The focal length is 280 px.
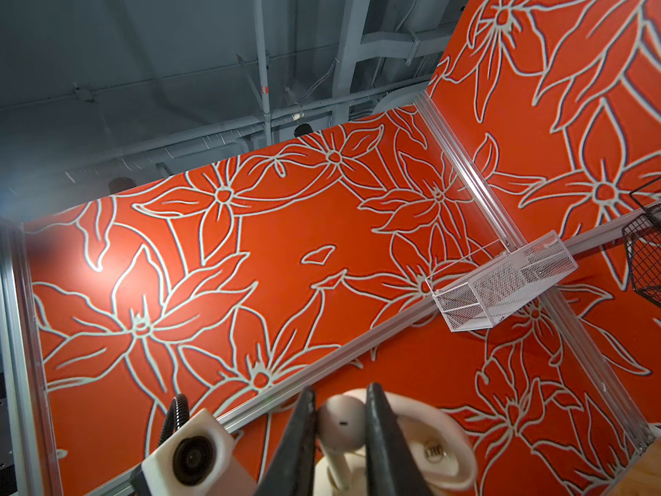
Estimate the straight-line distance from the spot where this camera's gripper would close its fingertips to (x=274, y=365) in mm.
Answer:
512

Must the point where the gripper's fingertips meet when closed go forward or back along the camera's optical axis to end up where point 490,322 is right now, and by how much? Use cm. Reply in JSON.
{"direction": "forward", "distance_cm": 39.2}

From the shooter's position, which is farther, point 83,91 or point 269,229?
point 83,91

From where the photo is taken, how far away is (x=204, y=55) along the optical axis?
2373 mm

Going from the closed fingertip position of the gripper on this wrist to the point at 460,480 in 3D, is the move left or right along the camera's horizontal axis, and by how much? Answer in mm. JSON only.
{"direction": "right", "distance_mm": 39}

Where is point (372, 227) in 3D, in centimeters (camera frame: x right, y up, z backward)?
(10.6, 4.9, -69.8)

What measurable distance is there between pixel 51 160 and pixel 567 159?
321.2 centimetres

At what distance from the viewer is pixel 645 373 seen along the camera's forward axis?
56.0cm

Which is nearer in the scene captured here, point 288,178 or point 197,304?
point 197,304

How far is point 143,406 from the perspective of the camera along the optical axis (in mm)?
519

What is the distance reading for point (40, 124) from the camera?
231.9cm

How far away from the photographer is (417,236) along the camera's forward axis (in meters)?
0.708

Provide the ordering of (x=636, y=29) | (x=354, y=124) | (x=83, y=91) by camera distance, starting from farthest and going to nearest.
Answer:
(x=83, y=91), (x=354, y=124), (x=636, y=29)

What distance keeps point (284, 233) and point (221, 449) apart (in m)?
0.525

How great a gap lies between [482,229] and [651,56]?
16.58 inches

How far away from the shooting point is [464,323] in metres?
0.564

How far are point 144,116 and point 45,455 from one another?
2.758 meters

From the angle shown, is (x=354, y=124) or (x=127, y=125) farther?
(x=127, y=125)

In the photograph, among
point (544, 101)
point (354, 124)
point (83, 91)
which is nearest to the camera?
point (544, 101)

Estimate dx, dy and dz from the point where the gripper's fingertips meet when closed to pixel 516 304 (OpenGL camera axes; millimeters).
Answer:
(345, -50, -412)

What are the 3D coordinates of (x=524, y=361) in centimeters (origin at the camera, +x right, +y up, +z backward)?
(45.3, -24.7, -63.7)

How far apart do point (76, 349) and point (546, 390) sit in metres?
0.971

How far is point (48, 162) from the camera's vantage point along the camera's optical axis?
7.391 feet

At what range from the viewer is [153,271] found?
0.597m

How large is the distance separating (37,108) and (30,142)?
27.1 centimetres

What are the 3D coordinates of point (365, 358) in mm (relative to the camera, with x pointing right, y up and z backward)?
(76, -219, -592)

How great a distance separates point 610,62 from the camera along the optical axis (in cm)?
43.7
